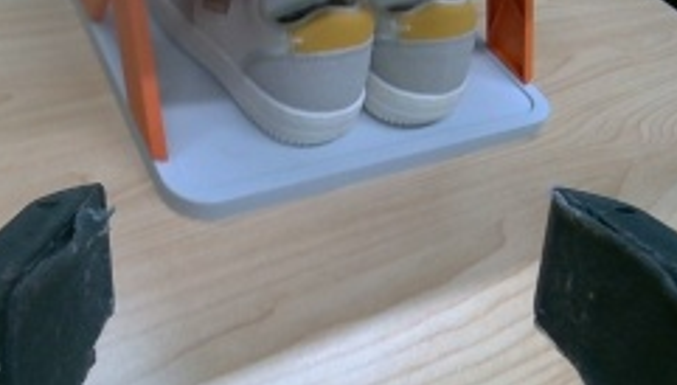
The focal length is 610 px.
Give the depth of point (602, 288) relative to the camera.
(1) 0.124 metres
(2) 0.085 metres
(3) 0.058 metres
(2) 0.085 metres
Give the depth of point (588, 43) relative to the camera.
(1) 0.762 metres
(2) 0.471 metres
(2) 0.471 metres
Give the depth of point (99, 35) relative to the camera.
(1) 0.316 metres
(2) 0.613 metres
(1) 0.316 metres
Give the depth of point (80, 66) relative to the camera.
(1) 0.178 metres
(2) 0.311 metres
(2) 0.311 metres
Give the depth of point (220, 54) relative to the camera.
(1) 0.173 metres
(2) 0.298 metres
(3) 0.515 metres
(2) 0.298 metres
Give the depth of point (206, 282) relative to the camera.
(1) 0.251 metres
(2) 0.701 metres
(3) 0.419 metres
(1) 0.251 metres
